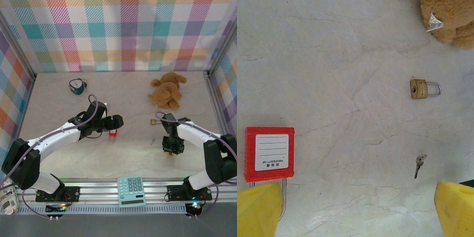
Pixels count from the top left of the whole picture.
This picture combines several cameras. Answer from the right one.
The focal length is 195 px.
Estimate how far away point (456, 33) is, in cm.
34.6
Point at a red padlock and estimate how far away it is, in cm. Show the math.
Location: (269, 154)
Edges: (244, 172), (294, 173)
Apparent size = sqrt((294 - 244)^2 + (173 - 172)^2) = 50 px
Physical size: about 4.0 cm
Distance from the camera = focal length * physical size / apparent size = 195 * 4.0 / 50 = 15.6 cm
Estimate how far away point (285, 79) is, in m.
0.194
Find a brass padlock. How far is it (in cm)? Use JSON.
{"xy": [422, 90], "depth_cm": 29.6}
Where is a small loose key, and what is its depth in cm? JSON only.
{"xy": [419, 165], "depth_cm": 30.1}
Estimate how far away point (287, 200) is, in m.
0.189
